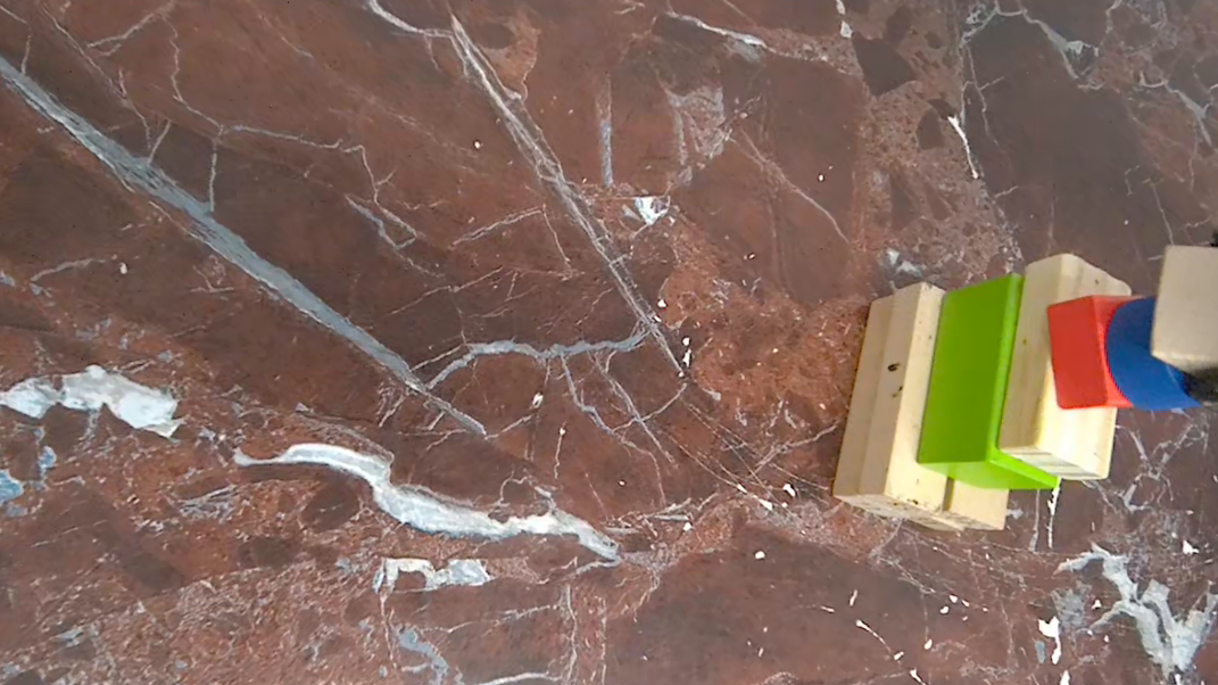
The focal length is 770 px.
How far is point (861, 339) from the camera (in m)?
0.302
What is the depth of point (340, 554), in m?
0.237
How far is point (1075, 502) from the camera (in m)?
0.326
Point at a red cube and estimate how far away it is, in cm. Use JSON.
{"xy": [1074, 319], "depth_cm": 22.9}
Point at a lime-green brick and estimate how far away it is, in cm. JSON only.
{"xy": [968, 389], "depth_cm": 25.5}
